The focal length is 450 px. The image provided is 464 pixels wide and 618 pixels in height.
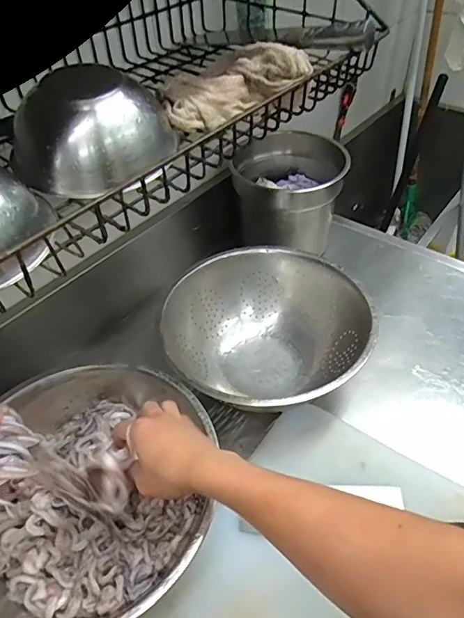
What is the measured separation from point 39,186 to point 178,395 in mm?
313

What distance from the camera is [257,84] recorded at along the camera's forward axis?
21.17 inches

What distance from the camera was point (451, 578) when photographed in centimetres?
29.3

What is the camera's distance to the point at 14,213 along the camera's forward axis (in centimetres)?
35.7

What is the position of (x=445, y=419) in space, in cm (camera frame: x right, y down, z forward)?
(34.7, 17.9, 73.6)

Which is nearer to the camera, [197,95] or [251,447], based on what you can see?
[197,95]

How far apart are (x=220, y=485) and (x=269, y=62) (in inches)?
18.24

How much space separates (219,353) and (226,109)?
425 mm

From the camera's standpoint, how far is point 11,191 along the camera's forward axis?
37.6 cm

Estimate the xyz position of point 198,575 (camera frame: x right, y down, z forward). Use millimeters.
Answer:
(-41, 320, 545)

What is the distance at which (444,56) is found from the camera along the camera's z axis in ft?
3.863

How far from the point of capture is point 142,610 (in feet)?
1.425

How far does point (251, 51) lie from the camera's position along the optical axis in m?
0.534

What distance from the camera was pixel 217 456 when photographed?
16.97 inches

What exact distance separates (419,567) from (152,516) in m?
0.348

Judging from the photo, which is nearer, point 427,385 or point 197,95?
point 197,95

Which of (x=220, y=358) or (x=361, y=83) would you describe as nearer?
(x=220, y=358)

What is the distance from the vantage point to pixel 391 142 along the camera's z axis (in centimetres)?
151.5

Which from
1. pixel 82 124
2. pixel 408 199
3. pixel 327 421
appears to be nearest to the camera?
pixel 82 124

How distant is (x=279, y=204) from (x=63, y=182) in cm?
51.2

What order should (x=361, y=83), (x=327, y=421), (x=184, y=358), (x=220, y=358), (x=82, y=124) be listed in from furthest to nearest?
(x=361, y=83), (x=220, y=358), (x=184, y=358), (x=327, y=421), (x=82, y=124)

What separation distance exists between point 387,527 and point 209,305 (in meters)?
0.527

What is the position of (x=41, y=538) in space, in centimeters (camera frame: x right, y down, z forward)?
(-23.4, 28.2, 55.6)
